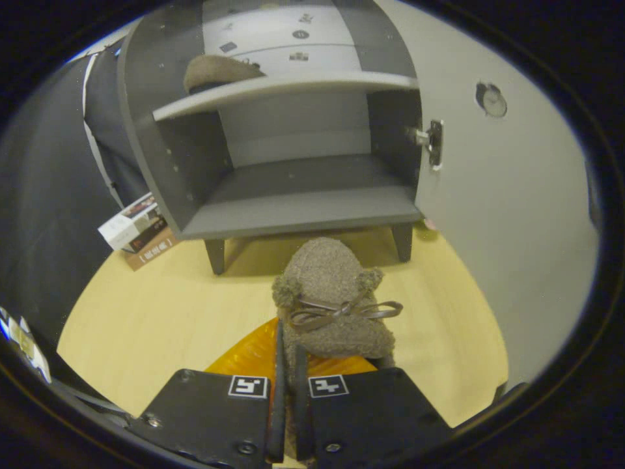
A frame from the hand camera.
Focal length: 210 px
Input: What is the distance between the wooden floor seen at (155, 312) and the shoe cabinet seen at (279, 163), measured point to point? Tell me briefly.
Output: Close to 45.6 centimetres.
Input: Depth of the point at (165, 311) from the viewer? Tell me briefly.
Output: It's about 28.4 centimetres away.
Input: the camera and the point at (402, 141) less than 70 centimetres apart? Answer yes or no.
Output: Yes.
Input: Find the distance between the shoe cabinet seen at (279, 163) and the camera. Tell me briefly.
Output: 48.1 centimetres or so.
